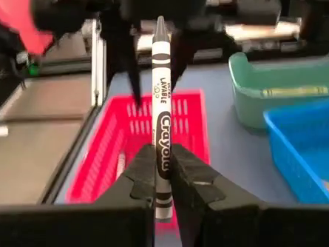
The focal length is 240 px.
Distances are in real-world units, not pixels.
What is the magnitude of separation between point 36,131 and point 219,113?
1.718 m

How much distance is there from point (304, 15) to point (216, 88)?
189 mm

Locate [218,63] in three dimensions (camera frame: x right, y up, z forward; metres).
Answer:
(0.096, 0.109, 0.446)

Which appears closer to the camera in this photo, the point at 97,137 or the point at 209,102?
the point at 97,137

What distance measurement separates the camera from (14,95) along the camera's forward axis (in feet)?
7.025

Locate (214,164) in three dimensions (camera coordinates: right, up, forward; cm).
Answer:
(5.4, -4.5, 27.2)

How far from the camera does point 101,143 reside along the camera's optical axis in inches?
9.89

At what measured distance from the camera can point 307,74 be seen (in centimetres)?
34.3

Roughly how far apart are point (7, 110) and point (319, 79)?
2.296 m

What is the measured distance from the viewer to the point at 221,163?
10.70 inches

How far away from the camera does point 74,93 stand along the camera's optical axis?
2092 millimetres

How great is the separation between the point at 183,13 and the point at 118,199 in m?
0.123

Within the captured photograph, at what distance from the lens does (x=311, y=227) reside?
0.038m

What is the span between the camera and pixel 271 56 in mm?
429

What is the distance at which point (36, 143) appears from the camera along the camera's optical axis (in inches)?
62.89

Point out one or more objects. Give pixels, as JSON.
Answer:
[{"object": "grey-white crayon", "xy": [161, 98]}]

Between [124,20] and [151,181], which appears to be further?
[124,20]

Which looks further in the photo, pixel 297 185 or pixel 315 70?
pixel 315 70
